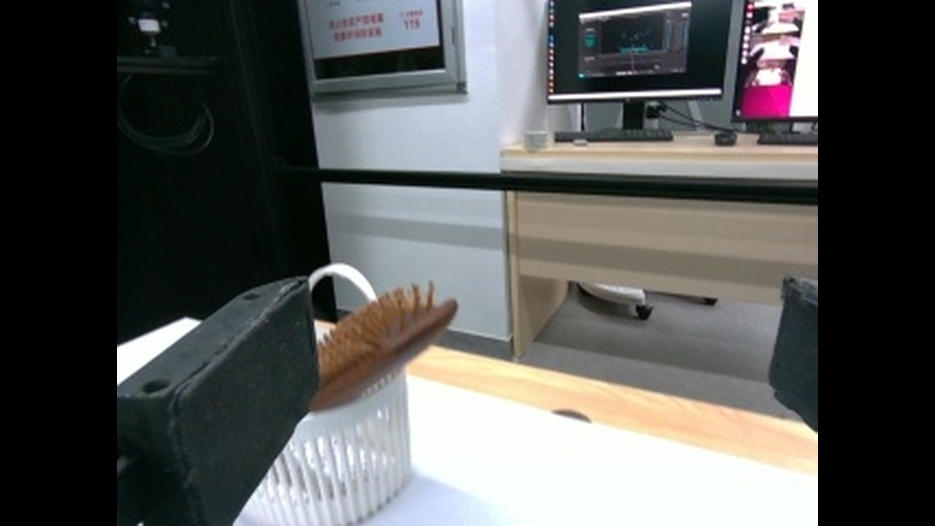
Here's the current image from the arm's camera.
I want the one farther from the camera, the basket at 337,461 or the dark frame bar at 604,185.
The dark frame bar.
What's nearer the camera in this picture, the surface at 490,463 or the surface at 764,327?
The surface at 490,463.
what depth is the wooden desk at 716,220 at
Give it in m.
1.25 metres.
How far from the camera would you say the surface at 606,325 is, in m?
1.87 metres.
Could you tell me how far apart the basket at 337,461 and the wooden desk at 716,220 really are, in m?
1.24 metres.
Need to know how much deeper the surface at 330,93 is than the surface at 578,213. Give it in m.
0.25 metres.
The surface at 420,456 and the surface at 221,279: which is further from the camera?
The surface at 221,279.
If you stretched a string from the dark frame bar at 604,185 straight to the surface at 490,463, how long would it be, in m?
0.81 metres.
